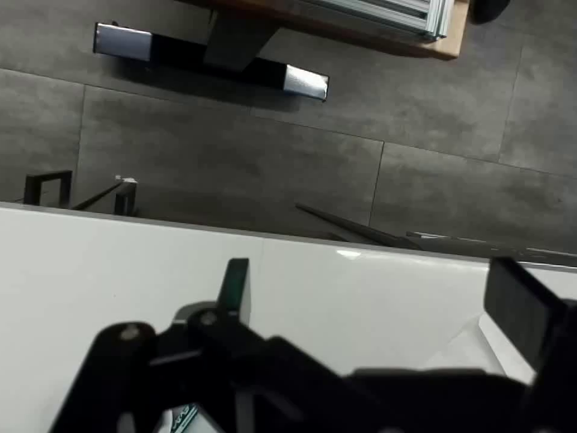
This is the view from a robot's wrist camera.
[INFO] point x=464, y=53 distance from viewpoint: 152 centimeters.
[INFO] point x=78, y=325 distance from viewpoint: 48 centimeters.
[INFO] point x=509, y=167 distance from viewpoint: 161 centimeters.
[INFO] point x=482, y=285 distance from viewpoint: 61 centimeters.
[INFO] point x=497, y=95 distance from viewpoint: 157 centimeters.
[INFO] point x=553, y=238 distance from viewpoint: 169 centimeters.
